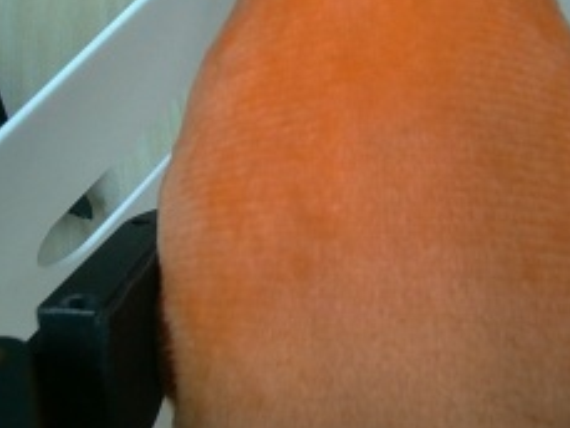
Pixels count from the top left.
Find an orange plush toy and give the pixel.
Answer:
(406, 222)
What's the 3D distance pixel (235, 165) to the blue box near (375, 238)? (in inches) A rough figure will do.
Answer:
I don't see the blue box anywhere in the frame.
